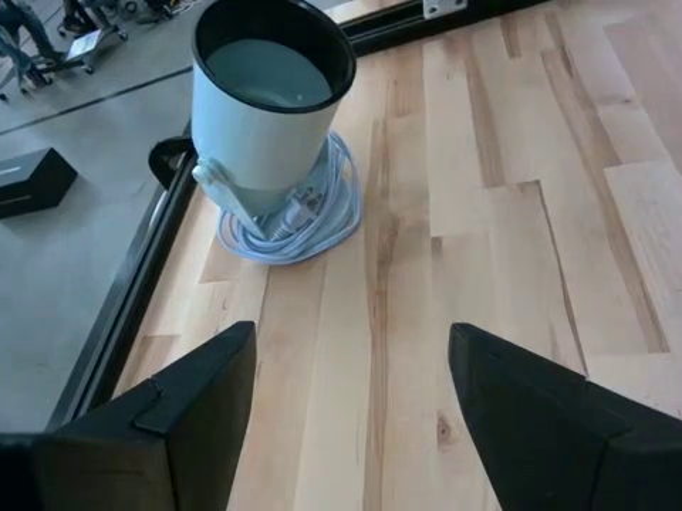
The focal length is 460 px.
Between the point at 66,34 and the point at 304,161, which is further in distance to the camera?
the point at 66,34

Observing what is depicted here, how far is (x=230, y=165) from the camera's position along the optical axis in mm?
342

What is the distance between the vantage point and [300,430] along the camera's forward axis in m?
0.31

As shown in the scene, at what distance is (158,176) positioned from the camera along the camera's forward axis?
574 millimetres

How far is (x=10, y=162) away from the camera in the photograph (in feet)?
8.48

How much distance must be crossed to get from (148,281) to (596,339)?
0.38 meters

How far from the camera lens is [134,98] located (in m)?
3.06

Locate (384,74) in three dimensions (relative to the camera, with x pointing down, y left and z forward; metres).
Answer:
(-0.216, -0.051, 0.555)

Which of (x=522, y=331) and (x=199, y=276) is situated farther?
(x=199, y=276)

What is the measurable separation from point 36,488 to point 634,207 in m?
0.38

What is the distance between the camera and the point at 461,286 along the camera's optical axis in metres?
0.34

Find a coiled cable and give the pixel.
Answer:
[306,220]

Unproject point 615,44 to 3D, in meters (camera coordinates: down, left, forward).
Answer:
(-0.199, -0.258, 0.449)

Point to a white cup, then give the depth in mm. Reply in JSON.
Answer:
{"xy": [266, 105], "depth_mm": 290}

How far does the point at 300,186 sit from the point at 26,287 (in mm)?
2301

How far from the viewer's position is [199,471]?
69 mm

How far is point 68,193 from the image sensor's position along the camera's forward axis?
255.3 cm

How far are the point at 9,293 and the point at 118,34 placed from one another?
2.67 metres

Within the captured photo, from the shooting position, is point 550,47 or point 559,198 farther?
point 550,47
